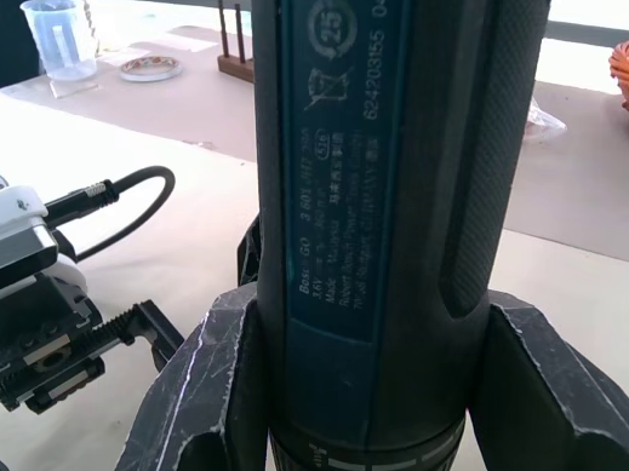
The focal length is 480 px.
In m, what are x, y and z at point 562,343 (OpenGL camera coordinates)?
(0.036, -0.016, -0.067)

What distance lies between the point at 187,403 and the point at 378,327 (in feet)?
0.09

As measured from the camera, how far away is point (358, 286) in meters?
0.06

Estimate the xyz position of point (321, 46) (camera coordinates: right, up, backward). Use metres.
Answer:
(0.001, 0.022, -0.056)

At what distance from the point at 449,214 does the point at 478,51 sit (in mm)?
19

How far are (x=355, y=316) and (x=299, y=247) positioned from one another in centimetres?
1.2

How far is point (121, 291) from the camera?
1.022 ft

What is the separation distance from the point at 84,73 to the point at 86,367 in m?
0.61

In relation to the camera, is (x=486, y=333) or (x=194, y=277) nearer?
(x=486, y=333)

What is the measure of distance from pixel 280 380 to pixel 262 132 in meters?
0.04

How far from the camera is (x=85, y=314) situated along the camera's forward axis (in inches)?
6.90

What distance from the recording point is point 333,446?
7.5cm

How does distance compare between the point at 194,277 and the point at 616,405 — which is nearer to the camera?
the point at 616,405

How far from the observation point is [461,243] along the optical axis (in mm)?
61

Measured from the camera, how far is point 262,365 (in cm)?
7.8

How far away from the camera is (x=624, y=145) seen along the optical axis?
1.601 feet

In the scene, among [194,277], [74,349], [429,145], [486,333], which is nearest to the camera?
[429,145]

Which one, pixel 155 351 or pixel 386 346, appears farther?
pixel 155 351

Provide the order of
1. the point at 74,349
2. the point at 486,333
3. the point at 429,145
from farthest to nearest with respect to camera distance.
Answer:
the point at 74,349 → the point at 486,333 → the point at 429,145

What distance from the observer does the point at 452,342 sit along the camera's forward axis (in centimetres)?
6.8

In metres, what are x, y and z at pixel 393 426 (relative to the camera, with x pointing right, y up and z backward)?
(0.012, -0.029, -0.072)

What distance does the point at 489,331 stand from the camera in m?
0.08
